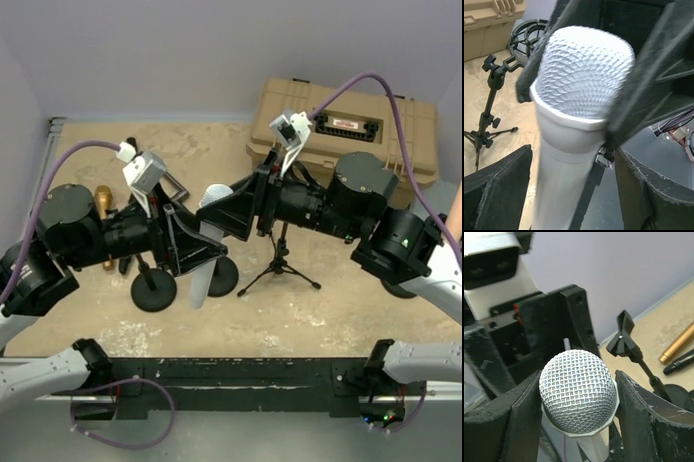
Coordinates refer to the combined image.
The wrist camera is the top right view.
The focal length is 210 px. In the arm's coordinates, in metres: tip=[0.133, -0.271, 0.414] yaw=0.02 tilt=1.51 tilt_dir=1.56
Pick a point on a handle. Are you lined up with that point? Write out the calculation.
Handle: pixel (562, 177)
Spot straight below the gripper: (573, 150)
Offset right in the picture ≈ -0.014 m
Offset up in the picture ≈ -0.028 m
Picture right, in the arm's axes = (cos(yaw), sin(yaw)) = (cos(0.02), sin(0.02)) = (1.000, 0.020)
Picture up, in the arm's axes = (-sin(yaw), cos(yaw)) = (-0.020, 1.000)
Move = offset right * picture right + offset up * picture up = -0.014 * (1.000, 0.020) + (-0.028) * (-0.020, 1.000) = (-0.013, -0.028) m
Goal = tip + move = (0.133, -0.271) + (-0.013, -0.028) = (0.120, -0.299) m
Distance to move = sqrt((-0.013)^2 + (-0.028)^2) = 0.031 m
Lined up (within 0.02 m)? 0.031 >= 0.02, so no
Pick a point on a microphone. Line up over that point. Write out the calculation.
Microphone: pixel (581, 81)
Spot straight below the gripper: (573, 150)
Offset right in the picture ≈ -0.028 m, after correcting for the viewing angle (in raw pixels, the point is right of the landing spot)
Offset up in the picture ≈ -0.008 m, after correcting for the viewing angle (in raw pixels, the point is above the landing spot)
Picture right, in the arm's axes = (cos(yaw), sin(yaw)) = (cos(0.02), sin(0.02)) = (1.000, 0.020)
Picture up, in the arm's axes = (-sin(yaw), cos(yaw)) = (-0.020, 1.000)
Move = offset right * picture right + offset up * picture up = -0.028 * (1.000, 0.020) + (-0.008) * (-0.020, 1.000) = (-0.028, -0.009) m
Goal = tip + move = (0.133, -0.271) + (-0.028, -0.009) = (0.105, -0.280) m
Distance to move = sqrt((-0.028)^2 + (-0.009)^2) = 0.029 m
Lined up before moving (within 0.02 m)? 0.029 >= 0.02, so no
